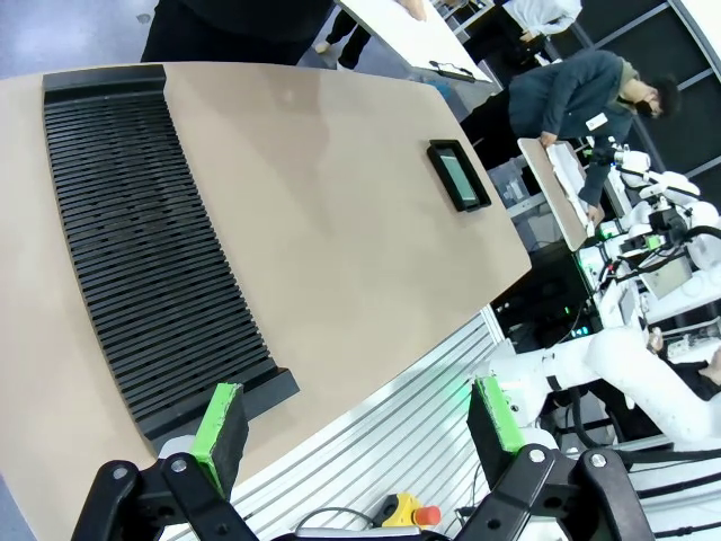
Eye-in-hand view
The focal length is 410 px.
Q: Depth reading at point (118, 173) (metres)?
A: 0.417
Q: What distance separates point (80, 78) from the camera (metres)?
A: 0.386
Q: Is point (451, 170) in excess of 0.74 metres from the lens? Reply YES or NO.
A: YES
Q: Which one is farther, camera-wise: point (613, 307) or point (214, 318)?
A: point (613, 307)
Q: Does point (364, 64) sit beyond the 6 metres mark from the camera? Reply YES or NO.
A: NO
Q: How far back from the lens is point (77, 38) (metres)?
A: 1.246
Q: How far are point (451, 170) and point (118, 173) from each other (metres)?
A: 0.738
